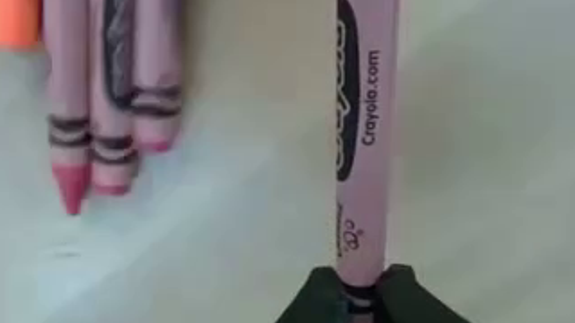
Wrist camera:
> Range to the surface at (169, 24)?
It's 11.5 cm away.
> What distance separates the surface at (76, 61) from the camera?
Maybe 12.0 cm.
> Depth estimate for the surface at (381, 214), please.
Approximately 9.2 cm.
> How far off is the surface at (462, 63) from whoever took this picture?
I'd say 12.0 cm.
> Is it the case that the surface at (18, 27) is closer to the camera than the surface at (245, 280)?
yes
